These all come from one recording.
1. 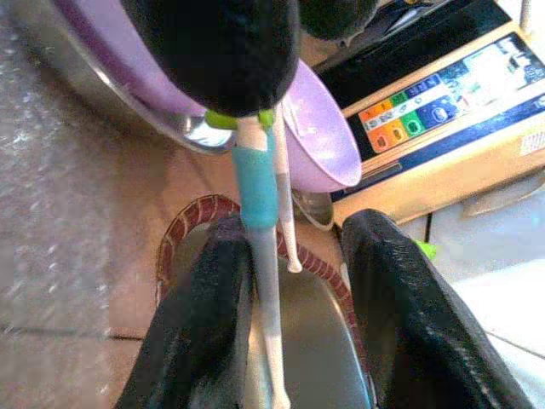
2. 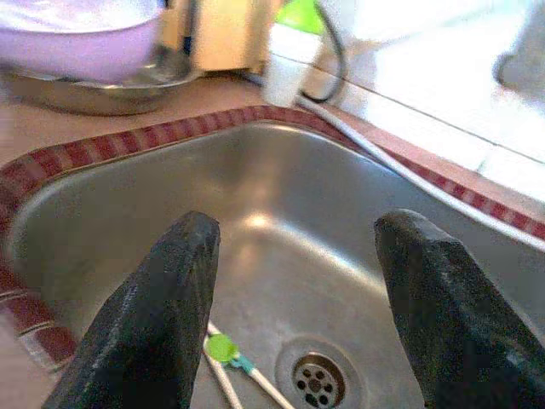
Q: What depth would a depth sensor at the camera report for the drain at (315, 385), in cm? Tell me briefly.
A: Roughly 31.3cm.
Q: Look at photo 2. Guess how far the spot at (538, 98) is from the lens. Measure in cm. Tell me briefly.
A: Maybe 34.9cm.
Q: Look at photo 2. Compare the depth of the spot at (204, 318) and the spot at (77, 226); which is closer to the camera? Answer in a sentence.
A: The spot at (204, 318) is nearer.
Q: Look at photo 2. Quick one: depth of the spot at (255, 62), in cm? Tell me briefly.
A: Around 43.8cm.
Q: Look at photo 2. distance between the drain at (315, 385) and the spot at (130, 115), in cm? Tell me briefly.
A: roughly 28.7cm
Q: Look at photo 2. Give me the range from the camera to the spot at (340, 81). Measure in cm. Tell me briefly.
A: About 43.3cm.
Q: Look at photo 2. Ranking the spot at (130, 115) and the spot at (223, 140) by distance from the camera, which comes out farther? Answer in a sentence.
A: That's the spot at (223, 140).
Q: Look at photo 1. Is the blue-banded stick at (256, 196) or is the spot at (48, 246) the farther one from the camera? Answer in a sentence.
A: The spot at (48, 246) is more distant.
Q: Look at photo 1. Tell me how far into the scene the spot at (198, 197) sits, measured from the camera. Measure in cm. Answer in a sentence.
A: Its depth is about 21.5cm.
